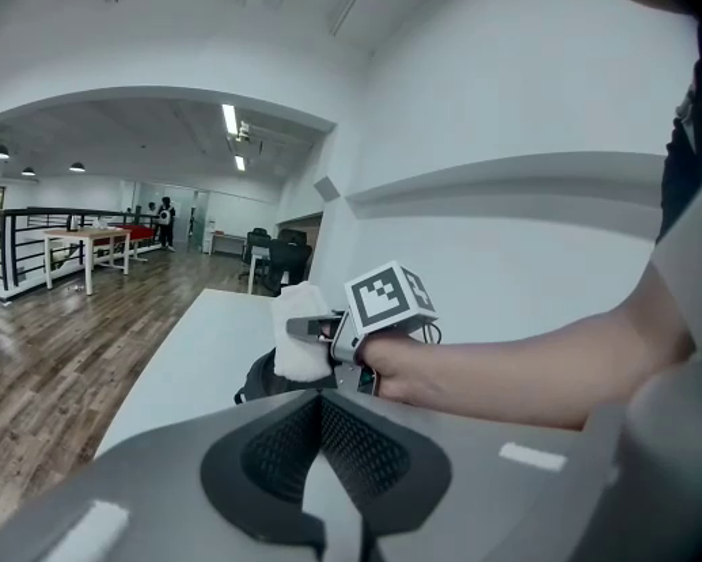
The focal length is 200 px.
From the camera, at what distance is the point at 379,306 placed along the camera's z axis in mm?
210

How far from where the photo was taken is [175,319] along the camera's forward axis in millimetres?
1647

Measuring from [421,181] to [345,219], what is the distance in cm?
82.7

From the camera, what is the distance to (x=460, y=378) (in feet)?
0.544

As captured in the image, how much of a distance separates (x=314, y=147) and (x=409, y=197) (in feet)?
9.802

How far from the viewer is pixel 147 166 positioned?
334.7 cm

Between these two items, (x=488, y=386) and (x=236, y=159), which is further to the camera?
(x=236, y=159)

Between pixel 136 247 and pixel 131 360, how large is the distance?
356.7 centimetres

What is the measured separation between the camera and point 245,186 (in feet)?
15.834

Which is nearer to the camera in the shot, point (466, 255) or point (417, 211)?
point (466, 255)

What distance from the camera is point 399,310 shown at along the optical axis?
0.200m

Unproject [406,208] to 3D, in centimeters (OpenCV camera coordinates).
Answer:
(34.1, -43.8, 121.4)

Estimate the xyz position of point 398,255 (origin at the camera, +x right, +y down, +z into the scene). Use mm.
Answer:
(284, -150, 1227)

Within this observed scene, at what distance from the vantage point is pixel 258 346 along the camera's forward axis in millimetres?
495

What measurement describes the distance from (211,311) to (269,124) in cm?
386.3

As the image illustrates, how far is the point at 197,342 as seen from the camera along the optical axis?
0.417 metres

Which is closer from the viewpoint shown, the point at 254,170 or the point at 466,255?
the point at 466,255

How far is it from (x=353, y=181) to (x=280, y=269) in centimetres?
135.8

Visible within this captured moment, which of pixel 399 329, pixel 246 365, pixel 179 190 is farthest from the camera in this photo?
pixel 179 190

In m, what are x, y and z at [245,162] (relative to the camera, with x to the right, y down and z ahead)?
(-2.715, -3.249, 4.626)

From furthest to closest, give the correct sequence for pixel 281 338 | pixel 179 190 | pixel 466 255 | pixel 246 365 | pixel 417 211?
pixel 179 190 > pixel 417 211 > pixel 466 255 > pixel 246 365 > pixel 281 338

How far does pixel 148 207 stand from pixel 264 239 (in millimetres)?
3717

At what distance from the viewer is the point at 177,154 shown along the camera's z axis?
3672 mm
